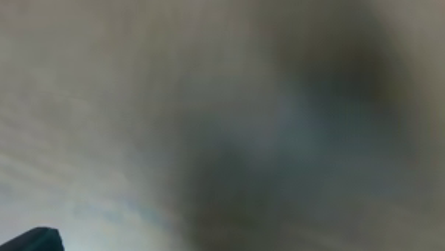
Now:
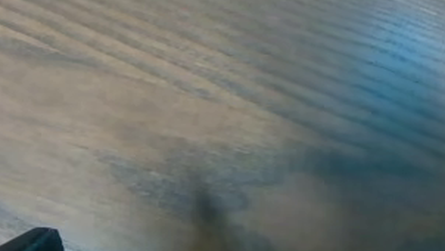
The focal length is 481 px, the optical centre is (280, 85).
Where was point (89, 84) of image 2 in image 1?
[2, 210]
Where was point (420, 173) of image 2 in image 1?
out of view
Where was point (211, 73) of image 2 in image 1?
[115, 194]
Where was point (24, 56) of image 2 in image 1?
out of view
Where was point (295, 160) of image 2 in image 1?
out of view
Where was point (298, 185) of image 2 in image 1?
out of view
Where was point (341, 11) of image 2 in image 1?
[235, 126]
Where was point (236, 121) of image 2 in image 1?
[136, 240]
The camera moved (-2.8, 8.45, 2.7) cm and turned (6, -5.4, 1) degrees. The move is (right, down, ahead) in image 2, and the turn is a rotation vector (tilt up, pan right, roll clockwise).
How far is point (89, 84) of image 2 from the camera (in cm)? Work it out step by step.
Same point in image 1: (2, 210)
Lens distortion: small
Without the rotation = (2, 210) rotated by (-6, 5.4, -1) degrees = (54, 262)
Parallax in y = 262 - 84 = 178 px
Pixels from centre = 262 - 85 = 177 px
Depth = (focal length * move down - pixels from centre * move ahead) / parallax = (481 * 8.45 - 177 * 2.7) / 178 = (4064.45 - 477.9) / 178 = 3586.55 / 178 = 20.1 cm
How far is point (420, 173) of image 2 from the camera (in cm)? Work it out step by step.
Same point in image 1: out of view, so can't triangulate
Depth ~ 19.8 cm
